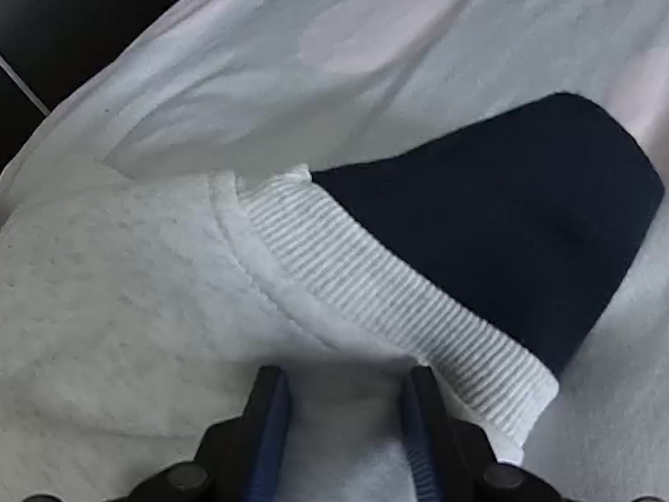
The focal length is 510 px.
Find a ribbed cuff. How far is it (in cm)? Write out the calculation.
Pixel: (315, 241)
Endpoints: (366, 329), (415, 269)
Size in pixels = sqrt((415 - 366)^2 + (329 - 269)^2) = 77 px
True size ≈ 1.8 cm
Depth = focal length * true size / size in pixels = 510 * 1.8 / 77 = 11.9 cm
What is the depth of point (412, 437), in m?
0.101
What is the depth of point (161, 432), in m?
0.122
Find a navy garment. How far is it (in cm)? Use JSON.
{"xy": [528, 212], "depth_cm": 12.8}
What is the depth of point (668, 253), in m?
0.143
